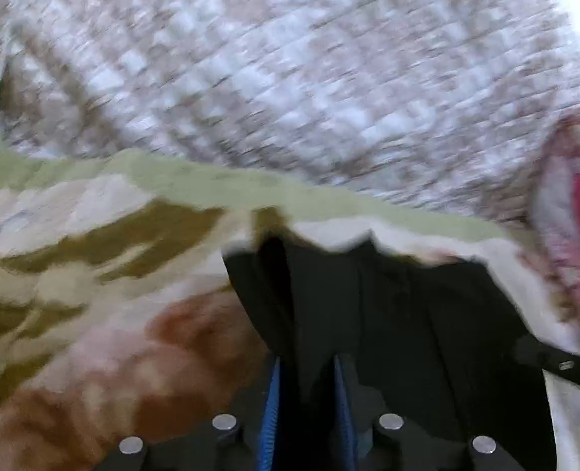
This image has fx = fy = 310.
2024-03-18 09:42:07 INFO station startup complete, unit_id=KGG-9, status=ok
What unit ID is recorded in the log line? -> The unit ID recorded is KGG-9.
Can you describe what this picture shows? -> A gripper with dark jaws is at the bottom of the view with a black piece of cloth, in front of a patterned bed cover and a shiny quilted fabric behind it.
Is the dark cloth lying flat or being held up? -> Held up and bunched
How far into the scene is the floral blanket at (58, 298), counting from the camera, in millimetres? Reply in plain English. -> 154 millimeters from the camera.
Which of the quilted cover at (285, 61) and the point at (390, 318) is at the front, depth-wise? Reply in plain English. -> It's the point at (390, 318).
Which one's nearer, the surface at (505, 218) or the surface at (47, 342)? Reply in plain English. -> Going with the surface at (47, 342).
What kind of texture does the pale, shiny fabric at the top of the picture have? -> Quilted, with a puckered diamond pattern
